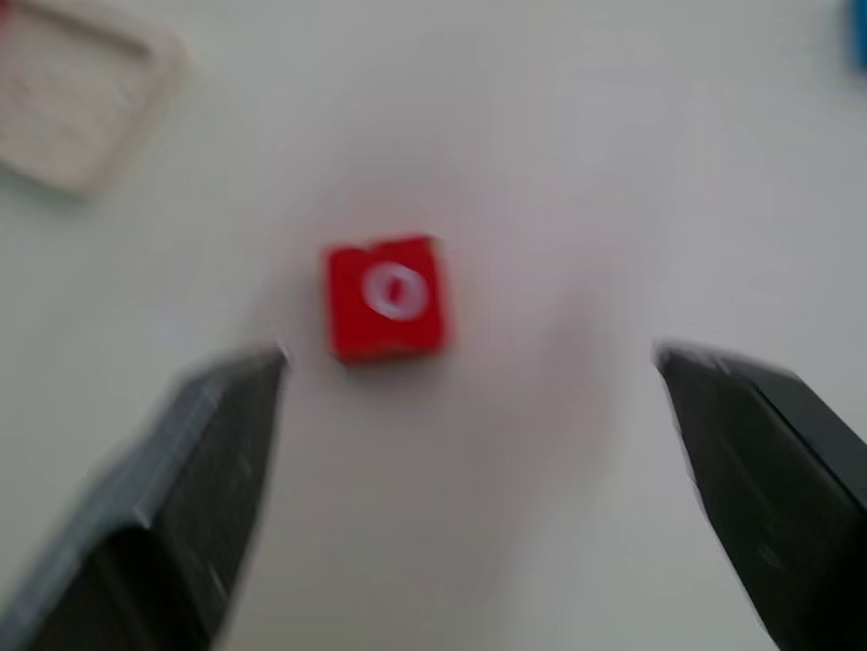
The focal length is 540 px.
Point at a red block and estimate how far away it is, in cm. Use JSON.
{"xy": [388, 299], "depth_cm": 14.0}
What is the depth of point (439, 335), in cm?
13.8
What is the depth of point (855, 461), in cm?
6.0
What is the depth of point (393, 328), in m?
0.138
